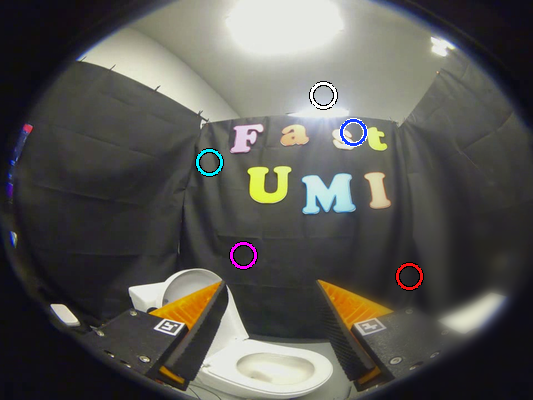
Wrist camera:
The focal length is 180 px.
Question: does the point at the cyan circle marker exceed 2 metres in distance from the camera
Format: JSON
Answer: {"value": false}

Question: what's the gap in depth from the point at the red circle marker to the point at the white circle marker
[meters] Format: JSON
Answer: {"value_m": 1.44}

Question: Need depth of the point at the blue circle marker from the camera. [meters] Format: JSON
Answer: {"value_m": 1.34}

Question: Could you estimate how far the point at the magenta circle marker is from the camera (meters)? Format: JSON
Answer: {"value_m": 1.22}

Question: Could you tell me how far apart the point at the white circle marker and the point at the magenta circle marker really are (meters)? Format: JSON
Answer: {"value_m": 2.74}

